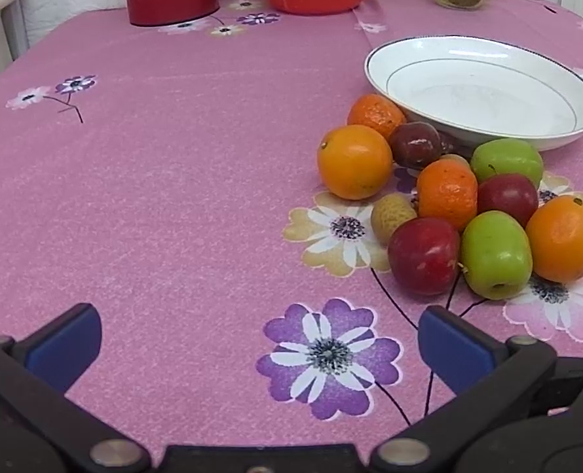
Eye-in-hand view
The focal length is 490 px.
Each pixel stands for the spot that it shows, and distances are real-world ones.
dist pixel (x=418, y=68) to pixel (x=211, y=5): 36.0cm
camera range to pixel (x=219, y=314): 23.3cm
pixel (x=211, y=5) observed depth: 63.2cm
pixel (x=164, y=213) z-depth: 29.2cm
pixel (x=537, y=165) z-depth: 26.7cm
